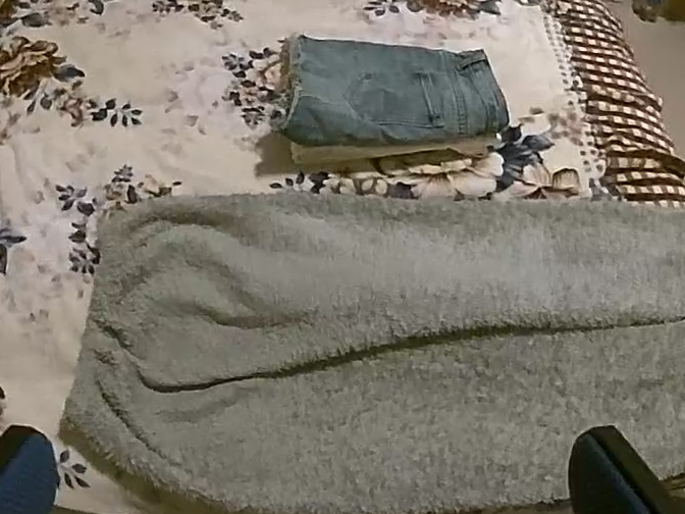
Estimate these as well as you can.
Q1. Compute the real length of the blue-grey garment at (x=357, y=95). Give it in millimetres.
A1. 317mm

Q2. How far apart, point to point, are the blue-grey garment at (x=357, y=95) and the flowered bedspread at (x=40, y=71) in millimetres?
A2. 576mm

